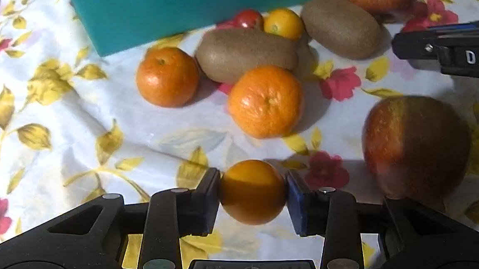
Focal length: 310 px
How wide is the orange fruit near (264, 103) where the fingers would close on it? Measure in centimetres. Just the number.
4.4

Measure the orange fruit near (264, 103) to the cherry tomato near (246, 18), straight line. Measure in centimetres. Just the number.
9.3

